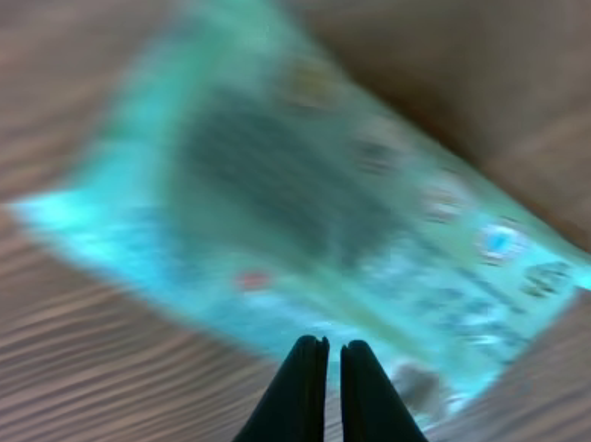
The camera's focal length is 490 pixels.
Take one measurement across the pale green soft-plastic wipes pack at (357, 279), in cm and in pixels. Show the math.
Physical size ≈ 13.5 cm
Edges: (121, 86), (488, 386)
Size in the image = √((488 - 121)² + (386 - 86)²) = 474 px
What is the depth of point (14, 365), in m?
0.148
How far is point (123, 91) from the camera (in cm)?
12.4
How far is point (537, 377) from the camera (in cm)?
15.4
